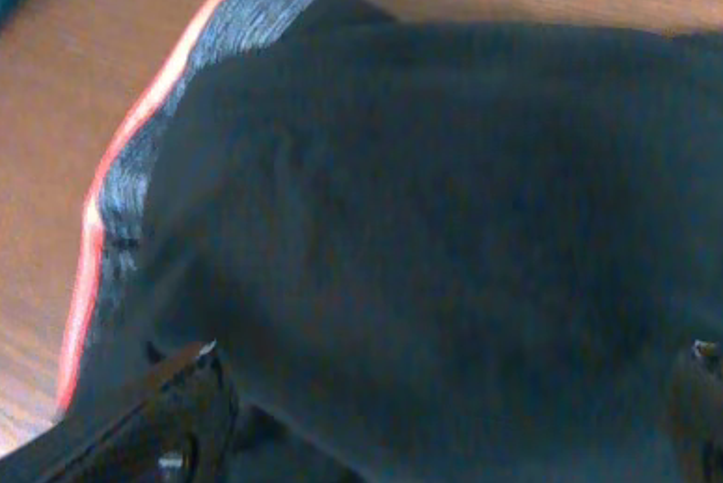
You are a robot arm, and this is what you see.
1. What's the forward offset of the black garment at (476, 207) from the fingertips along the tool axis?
Around 3.9 inches forward.
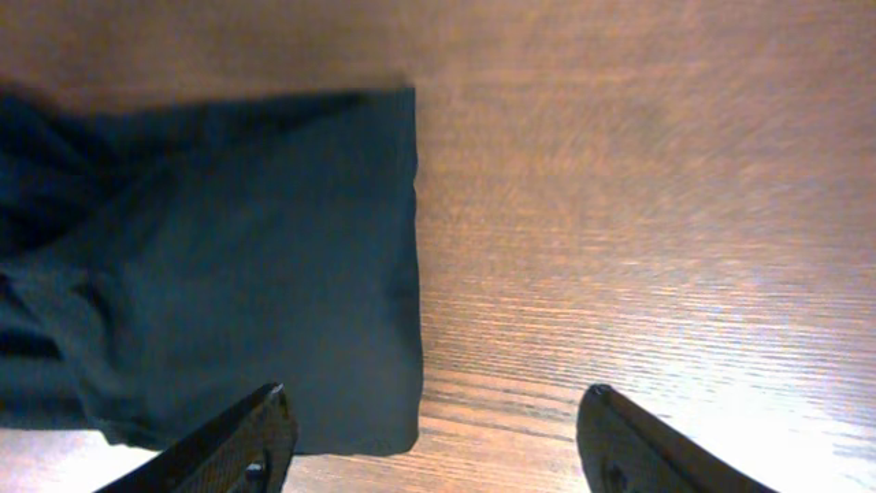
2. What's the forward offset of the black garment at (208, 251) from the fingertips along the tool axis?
Around 5.3 inches forward.
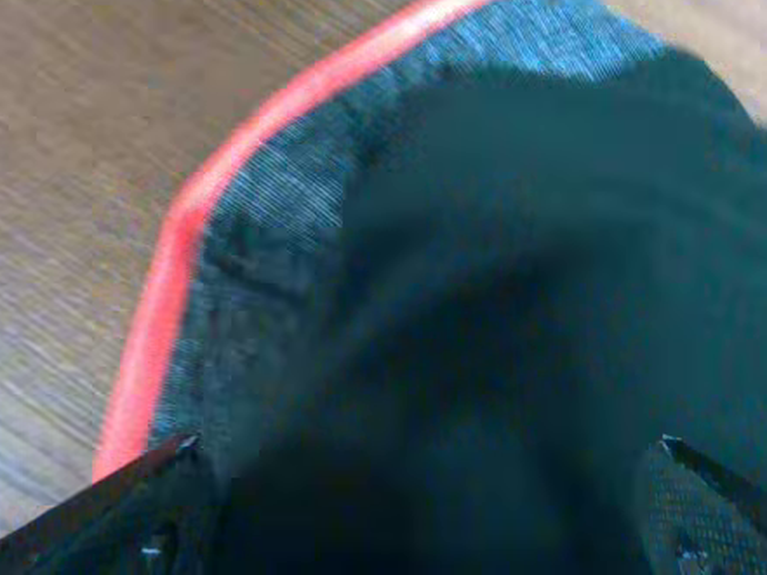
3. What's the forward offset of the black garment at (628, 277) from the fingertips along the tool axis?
Around 3.3 inches forward.
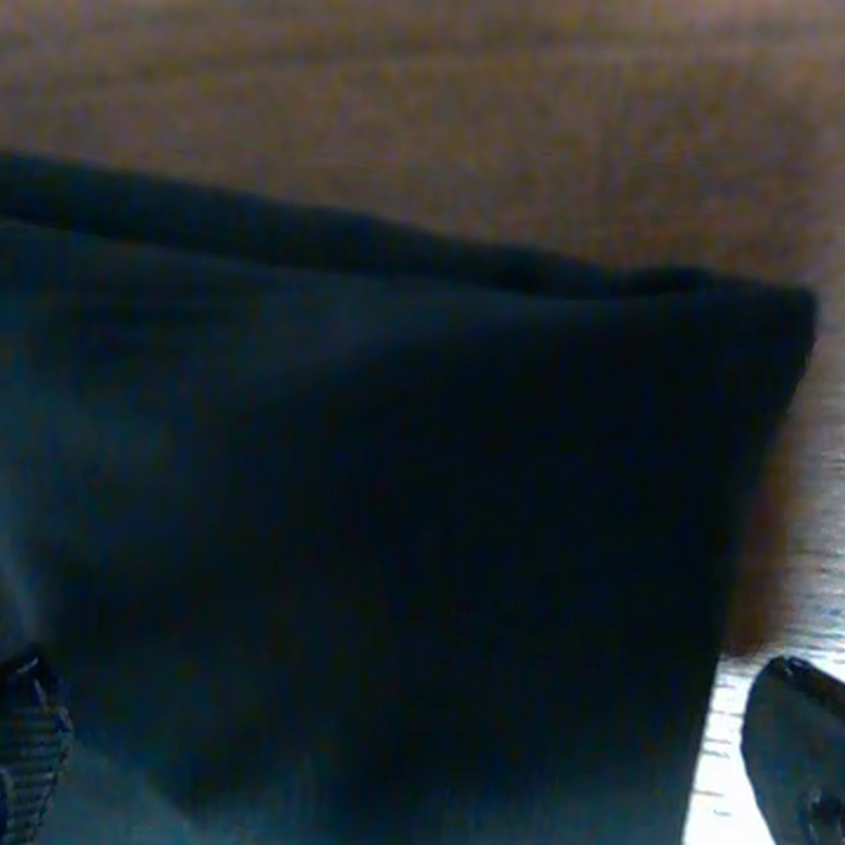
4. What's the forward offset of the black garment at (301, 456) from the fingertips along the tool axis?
Around 1.2 inches forward.
